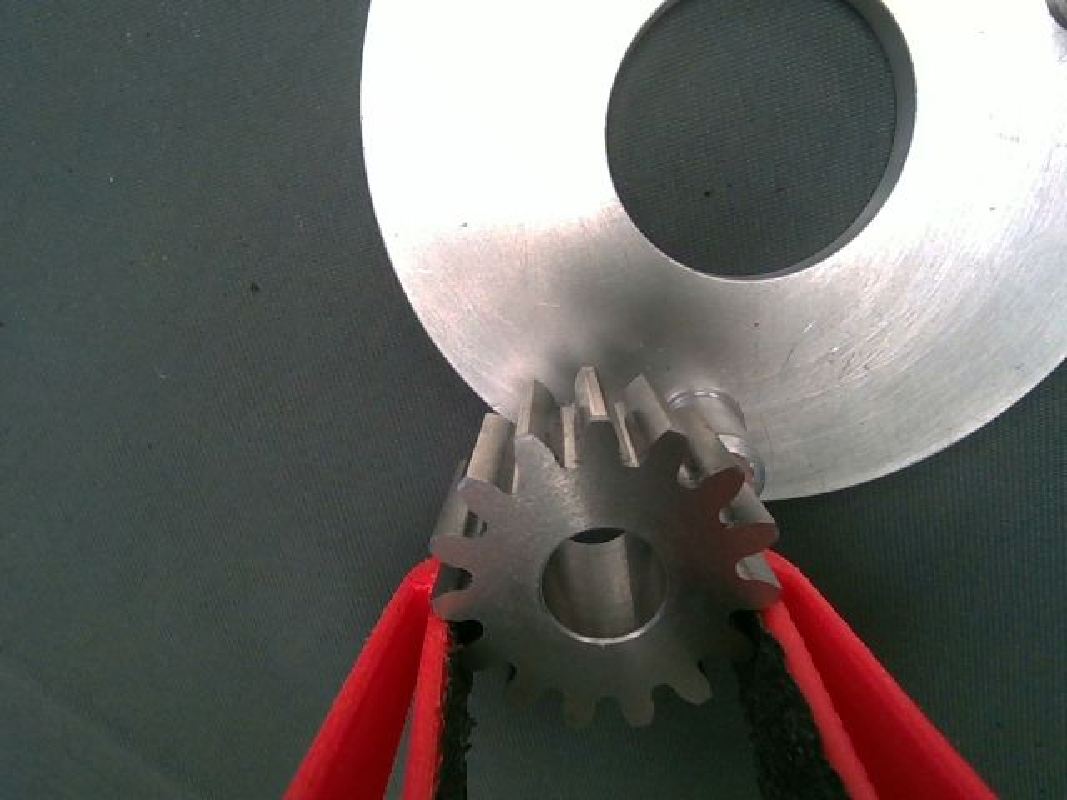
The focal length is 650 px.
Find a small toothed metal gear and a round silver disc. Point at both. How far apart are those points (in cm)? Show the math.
Small toothed metal gear: pixel (569, 515), depth ~ 7.2 cm
Round silver disc: pixel (864, 357), depth ~ 12.1 cm
Offset in the image plane ~ 6.2 cm
Depth offset = 12.1 - 7.2 = 4.9 cm
Straight-line distance = sqrt(offset in the image plane**2 + depth offset**2) = sqrt(6.2**2 + 4.9**2) = 7.9 cm
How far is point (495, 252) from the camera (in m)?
0.122
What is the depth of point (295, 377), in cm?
13.8
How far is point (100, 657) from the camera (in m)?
0.164
